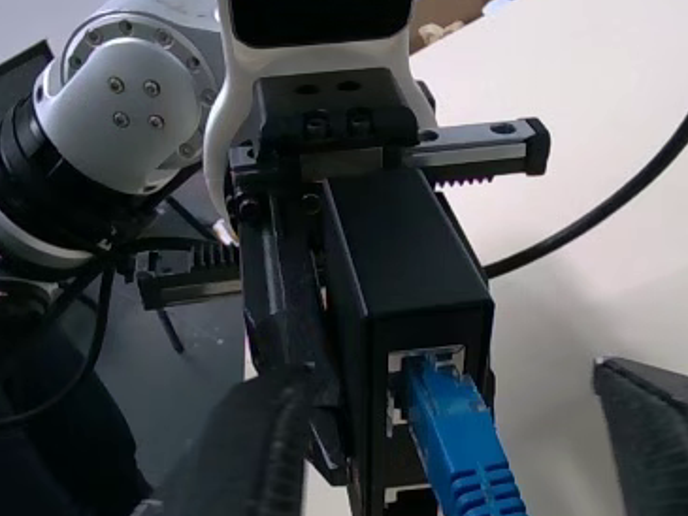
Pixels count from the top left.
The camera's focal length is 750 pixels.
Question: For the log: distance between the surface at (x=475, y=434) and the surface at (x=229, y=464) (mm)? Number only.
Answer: 52

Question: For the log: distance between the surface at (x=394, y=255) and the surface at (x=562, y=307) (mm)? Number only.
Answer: 190

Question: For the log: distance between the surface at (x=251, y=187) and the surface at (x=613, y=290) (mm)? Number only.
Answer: 190

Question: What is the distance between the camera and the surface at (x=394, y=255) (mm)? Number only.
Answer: 131

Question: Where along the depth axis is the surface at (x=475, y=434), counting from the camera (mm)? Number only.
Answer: 111

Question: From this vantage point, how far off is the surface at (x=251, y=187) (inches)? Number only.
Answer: 6.2

